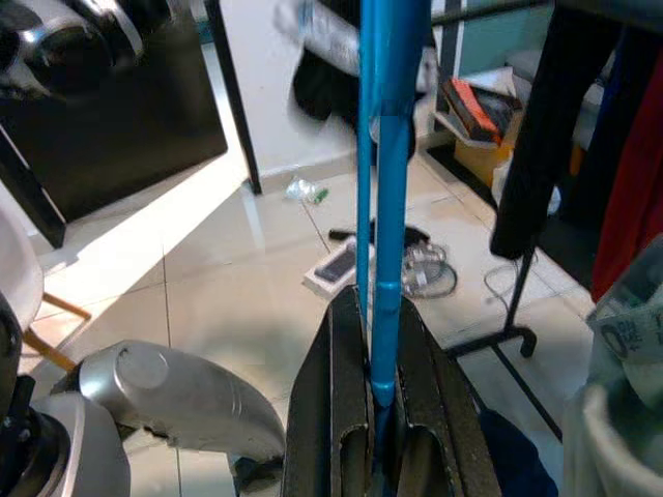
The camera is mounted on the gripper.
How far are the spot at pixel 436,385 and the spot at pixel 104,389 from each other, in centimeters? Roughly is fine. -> 37 centimeters
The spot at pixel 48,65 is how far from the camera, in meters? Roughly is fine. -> 0.29 meters
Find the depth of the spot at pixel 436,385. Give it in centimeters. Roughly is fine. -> 7 centimeters
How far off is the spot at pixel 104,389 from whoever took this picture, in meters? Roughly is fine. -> 0.36 meters
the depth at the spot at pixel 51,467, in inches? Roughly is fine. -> 11 inches
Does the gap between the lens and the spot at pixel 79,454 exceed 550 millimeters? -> No
